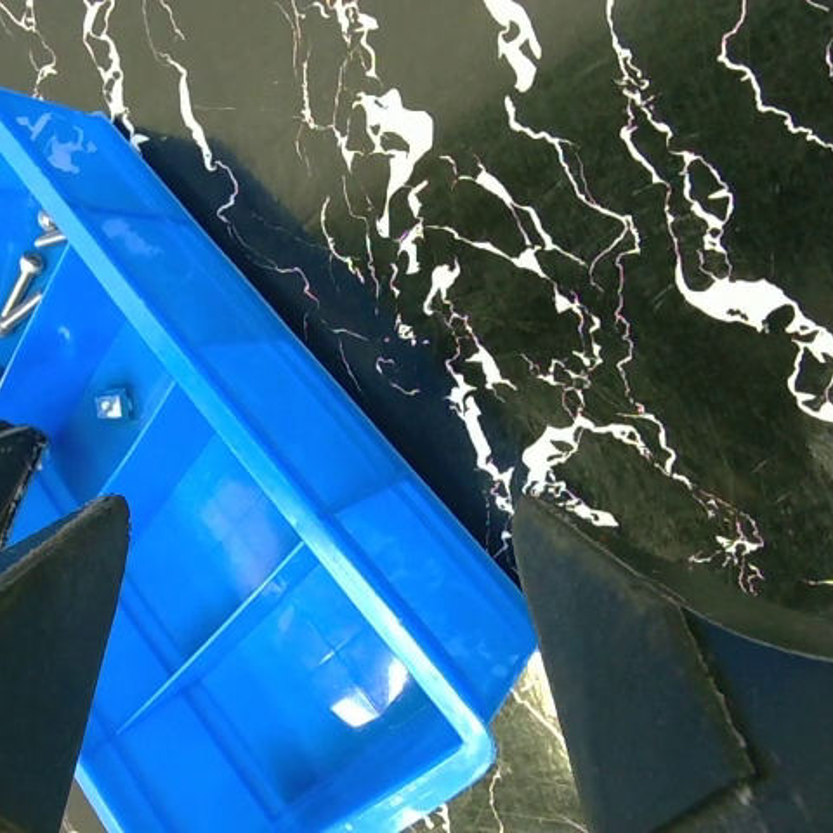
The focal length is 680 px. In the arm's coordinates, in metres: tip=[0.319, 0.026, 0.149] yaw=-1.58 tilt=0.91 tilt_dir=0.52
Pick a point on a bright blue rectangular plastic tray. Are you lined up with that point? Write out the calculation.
Bright blue rectangular plastic tray: pixel (316, 649)
Going straight down, the gripper lands at: (515, 436)
Gap right in the picture ≈ -0.093 m
Gap up in the picture ≈ -0.109 m
Picture right, in the arm's axes = (cos(yaw), sin(yaw)) = (cos(-1.58), sin(-1.58)) = (-0.009, -1.000)
Picture up, in the arm's axes = (-sin(yaw), cos(yaw)) = (1.000, -0.009)
Move = gap right · picture right + gap up · picture up = -0.093 · (-0.009, -1.000) + (-0.109) · (1.000, -0.009) = (-0.108, 0.094) m
Goal = tip + move = (0.319, 0.026) + (-0.108, 0.094) = (0.211, 0.120) m
Length of the move = √((-0.108)² + 0.094²) = 0.143 m
Lined up (within 0.02 m)? 0.143 ≥ 0.02, so no
